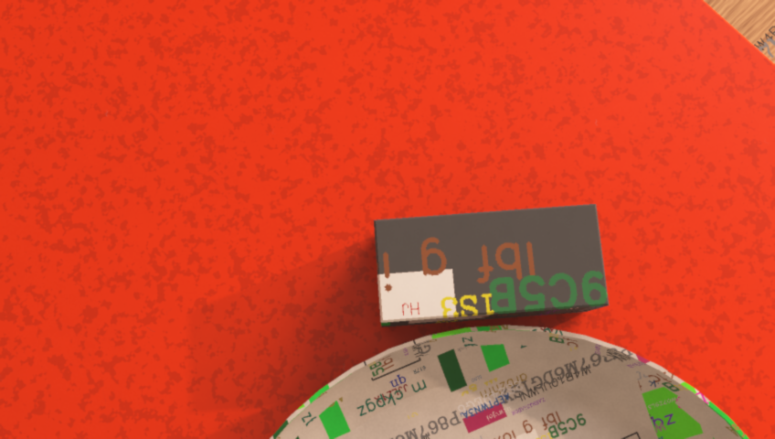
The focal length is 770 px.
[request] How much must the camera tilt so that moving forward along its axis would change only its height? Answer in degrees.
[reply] 11 degrees
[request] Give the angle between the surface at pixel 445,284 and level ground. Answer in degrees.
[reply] 0 degrees
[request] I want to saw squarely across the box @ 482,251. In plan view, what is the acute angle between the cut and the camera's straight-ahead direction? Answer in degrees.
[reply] 4 degrees
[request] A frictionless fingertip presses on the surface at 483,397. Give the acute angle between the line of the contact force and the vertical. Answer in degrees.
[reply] 0 degrees
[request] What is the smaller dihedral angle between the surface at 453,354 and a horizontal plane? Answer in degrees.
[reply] 40 degrees
